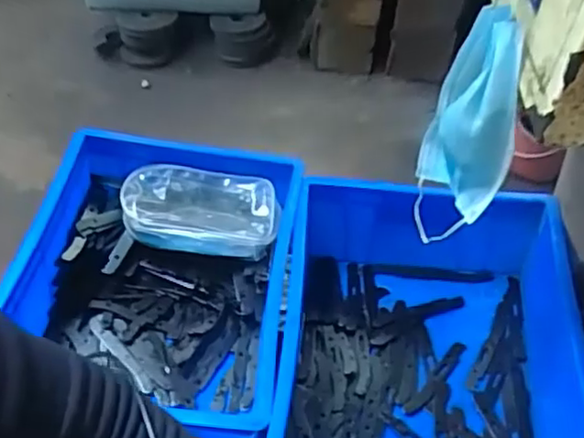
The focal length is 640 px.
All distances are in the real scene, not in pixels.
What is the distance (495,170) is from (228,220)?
0.353 meters

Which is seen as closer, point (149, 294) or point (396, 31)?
point (149, 294)

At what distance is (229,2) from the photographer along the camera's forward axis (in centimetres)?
211.2

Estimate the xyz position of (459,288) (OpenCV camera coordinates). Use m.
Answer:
(0.214, 0.091, 0.854)

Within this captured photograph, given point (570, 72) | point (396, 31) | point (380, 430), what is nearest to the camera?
point (570, 72)

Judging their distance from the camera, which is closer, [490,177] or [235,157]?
[490,177]

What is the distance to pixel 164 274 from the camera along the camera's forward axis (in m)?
0.817

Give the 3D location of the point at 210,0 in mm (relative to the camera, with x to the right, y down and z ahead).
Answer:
(-266, -695, 2115)

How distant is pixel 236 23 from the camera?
7.188 ft

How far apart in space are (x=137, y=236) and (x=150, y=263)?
4.2 centimetres

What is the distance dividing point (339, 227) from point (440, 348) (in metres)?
0.200

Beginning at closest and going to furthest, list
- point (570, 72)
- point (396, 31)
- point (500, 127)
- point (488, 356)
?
1. point (570, 72)
2. point (500, 127)
3. point (488, 356)
4. point (396, 31)

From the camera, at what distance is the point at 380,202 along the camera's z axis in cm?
83.0

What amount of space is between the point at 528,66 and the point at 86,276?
1.760ft

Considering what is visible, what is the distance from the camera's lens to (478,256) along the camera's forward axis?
2.826ft

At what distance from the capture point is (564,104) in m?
0.428

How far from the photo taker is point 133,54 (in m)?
2.254

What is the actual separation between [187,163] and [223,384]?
0.288 meters

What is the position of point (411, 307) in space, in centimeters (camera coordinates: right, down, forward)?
(15.2, 11.5, 84.5)

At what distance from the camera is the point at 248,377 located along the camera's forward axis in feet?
2.461

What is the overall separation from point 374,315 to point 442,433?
0.177 m

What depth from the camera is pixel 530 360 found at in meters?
0.780

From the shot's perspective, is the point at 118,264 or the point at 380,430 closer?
the point at 380,430
